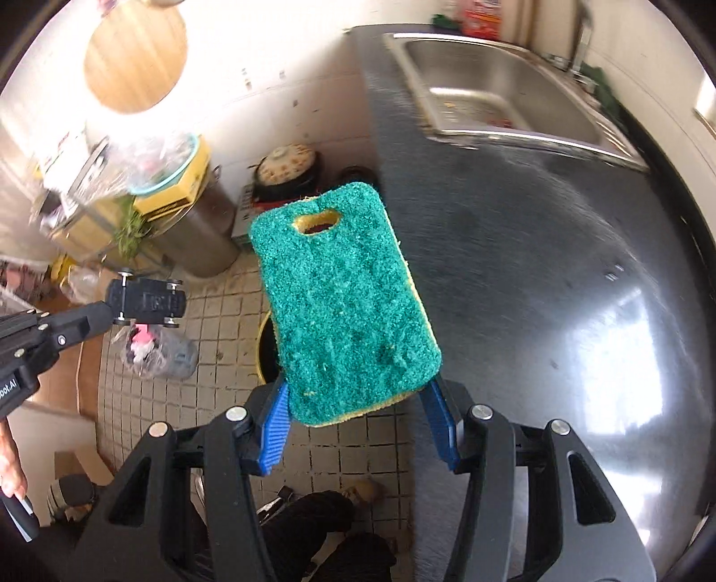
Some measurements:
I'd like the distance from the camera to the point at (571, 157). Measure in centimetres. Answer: 23 centimetres or so.
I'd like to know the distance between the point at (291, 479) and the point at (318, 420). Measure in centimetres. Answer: Looks like 94 centimetres.
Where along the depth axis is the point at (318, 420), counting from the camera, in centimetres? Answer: Roughly 9 centimetres.
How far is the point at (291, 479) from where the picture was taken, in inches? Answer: Approximately 31 inches.
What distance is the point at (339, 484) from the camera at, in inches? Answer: Maybe 30 inches.
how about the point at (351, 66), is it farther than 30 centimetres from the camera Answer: Yes.
